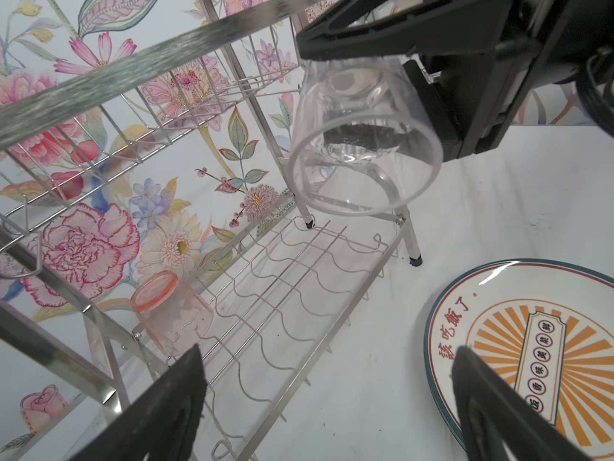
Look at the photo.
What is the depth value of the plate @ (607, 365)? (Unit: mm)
Approx. 238 mm.
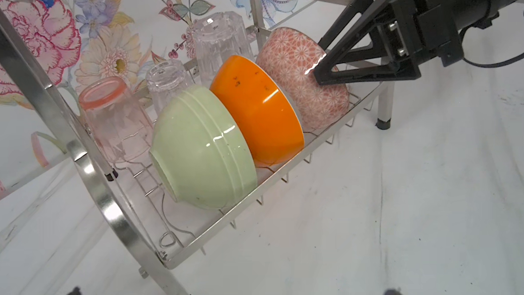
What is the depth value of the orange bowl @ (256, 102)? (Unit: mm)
Approx. 260 mm.
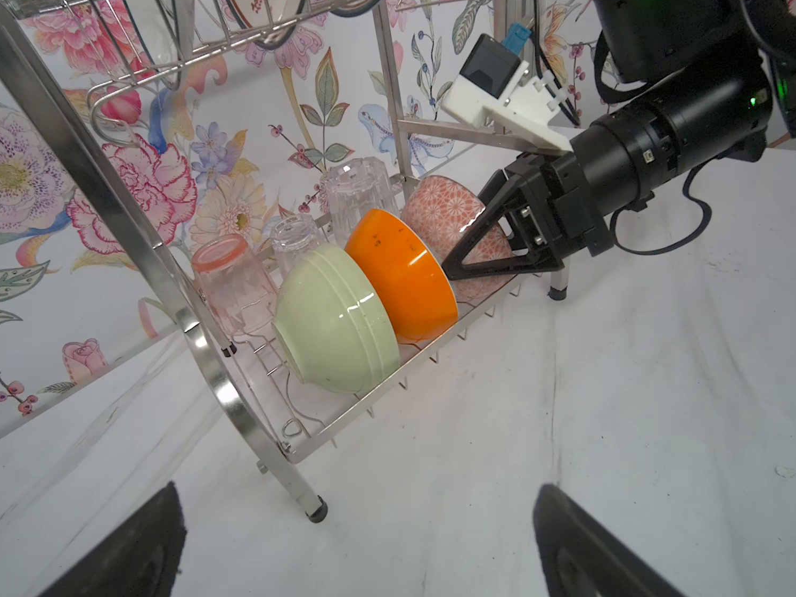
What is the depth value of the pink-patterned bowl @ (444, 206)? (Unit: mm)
Approx. 283 mm.
